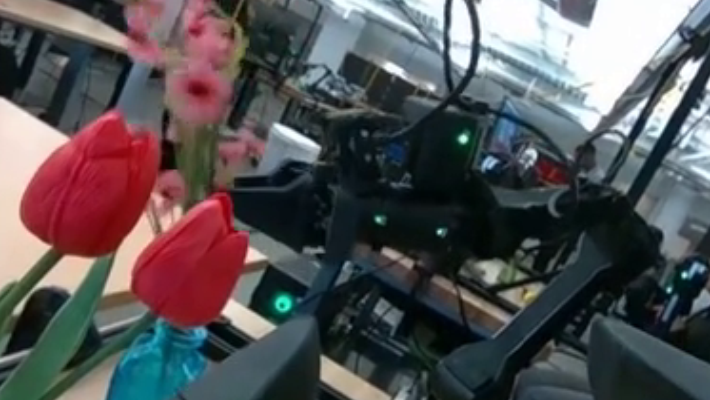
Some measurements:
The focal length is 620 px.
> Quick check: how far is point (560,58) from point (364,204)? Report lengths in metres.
It comes to 5.178 m.
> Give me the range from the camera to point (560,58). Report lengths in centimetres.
520.2 cm from the camera.
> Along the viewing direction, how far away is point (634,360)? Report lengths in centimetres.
I'd say 8.5 cm.
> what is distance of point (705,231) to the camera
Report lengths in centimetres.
About 473.5 cm from the camera.
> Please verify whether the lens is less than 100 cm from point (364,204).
yes
